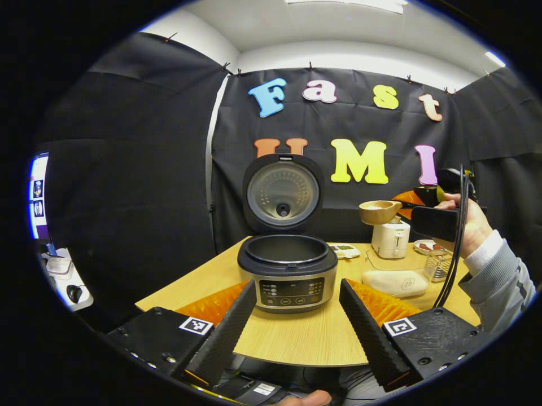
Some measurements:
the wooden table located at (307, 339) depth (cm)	23.1
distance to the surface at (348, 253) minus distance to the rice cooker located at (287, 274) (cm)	36.0
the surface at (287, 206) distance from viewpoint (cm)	49.5
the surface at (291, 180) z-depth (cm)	46.8
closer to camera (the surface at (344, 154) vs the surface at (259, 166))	surface at (259, 166)
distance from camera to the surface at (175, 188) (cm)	85.5
